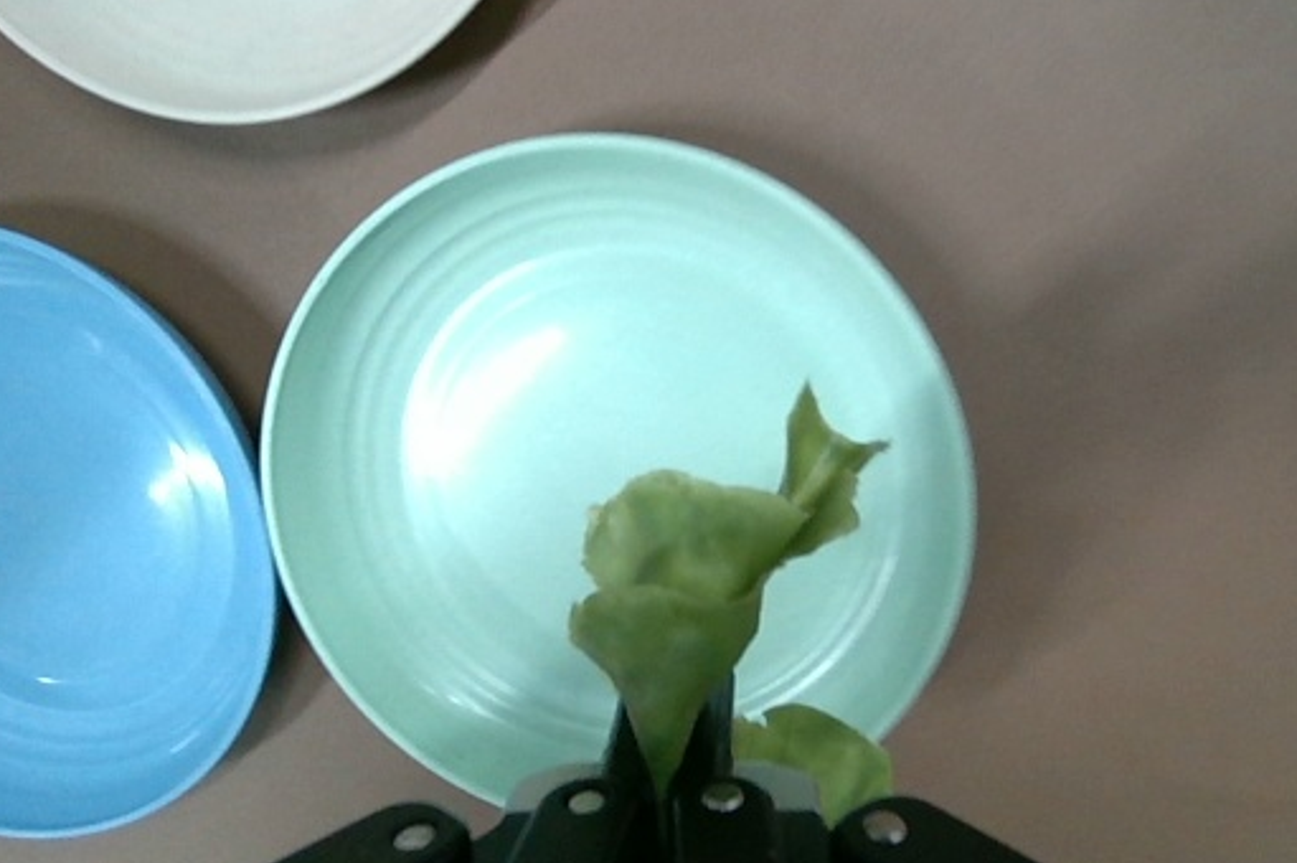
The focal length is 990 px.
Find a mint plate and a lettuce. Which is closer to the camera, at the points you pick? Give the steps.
Mint plate: at (511, 379), depth ≈ 28.0 cm
Lettuce: at (704, 582), depth ≈ 13.8 cm
Compare the depths: 13.8 < 28.0
Closer: lettuce
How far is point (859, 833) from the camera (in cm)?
10.8
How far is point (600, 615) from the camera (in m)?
0.134
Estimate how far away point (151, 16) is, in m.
0.269
